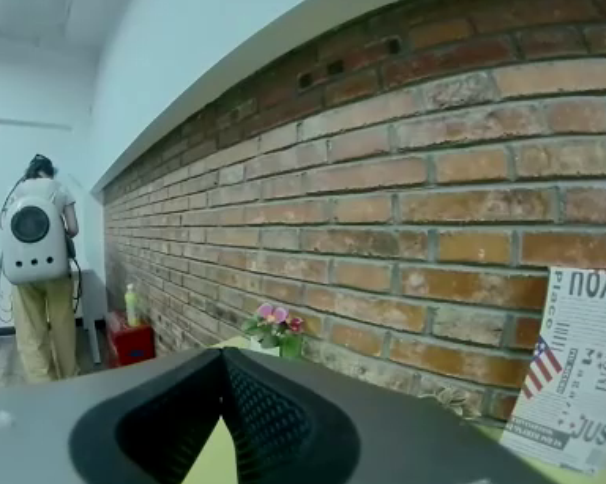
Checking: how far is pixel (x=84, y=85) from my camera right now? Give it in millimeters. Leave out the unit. 1532
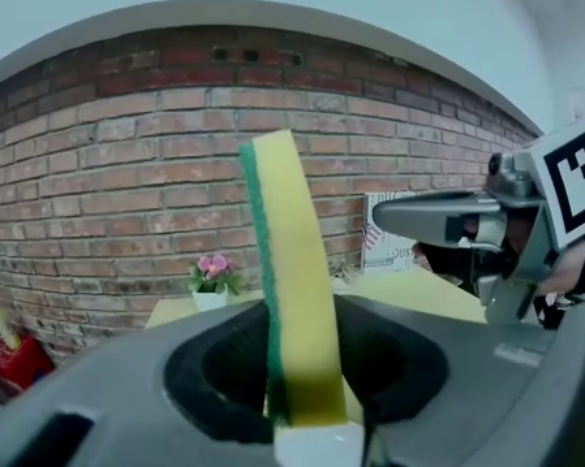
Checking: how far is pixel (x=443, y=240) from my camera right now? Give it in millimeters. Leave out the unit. 127
